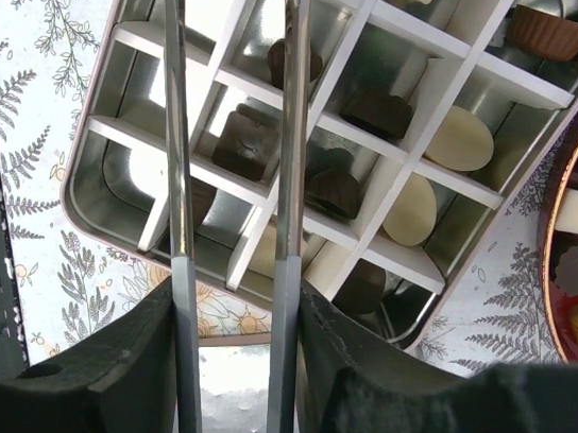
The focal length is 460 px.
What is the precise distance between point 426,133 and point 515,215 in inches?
3.92

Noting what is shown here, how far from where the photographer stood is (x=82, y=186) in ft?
0.702

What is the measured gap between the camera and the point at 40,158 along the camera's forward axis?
248 millimetres

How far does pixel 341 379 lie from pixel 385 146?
0.138 m

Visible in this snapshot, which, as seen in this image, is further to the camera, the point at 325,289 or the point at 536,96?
the point at 325,289

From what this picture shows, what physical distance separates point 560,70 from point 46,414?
8.86 inches

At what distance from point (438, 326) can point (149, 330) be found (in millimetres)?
227

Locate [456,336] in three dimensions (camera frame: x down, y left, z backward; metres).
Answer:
(0.073, -0.100, -0.286)

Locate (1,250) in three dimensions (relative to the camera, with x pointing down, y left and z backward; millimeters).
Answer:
(21, 179, -266)

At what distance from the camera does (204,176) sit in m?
0.203

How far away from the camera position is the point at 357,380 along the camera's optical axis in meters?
0.065

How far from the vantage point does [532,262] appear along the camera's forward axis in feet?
0.885

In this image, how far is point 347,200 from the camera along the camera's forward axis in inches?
8.88

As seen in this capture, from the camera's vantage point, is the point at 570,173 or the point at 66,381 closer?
the point at 66,381

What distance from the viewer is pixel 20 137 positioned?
24.4 centimetres

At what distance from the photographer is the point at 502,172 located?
216 millimetres

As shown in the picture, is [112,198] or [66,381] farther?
[112,198]
